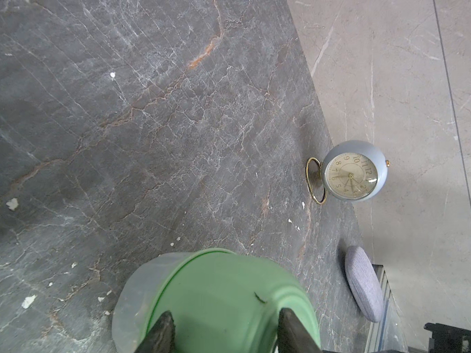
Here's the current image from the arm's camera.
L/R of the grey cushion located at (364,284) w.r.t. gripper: Right.
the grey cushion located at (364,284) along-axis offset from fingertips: 22.8 centimetres.
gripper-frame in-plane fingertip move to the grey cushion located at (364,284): Right by 24.0 centimetres / down by 22.1 centimetres.
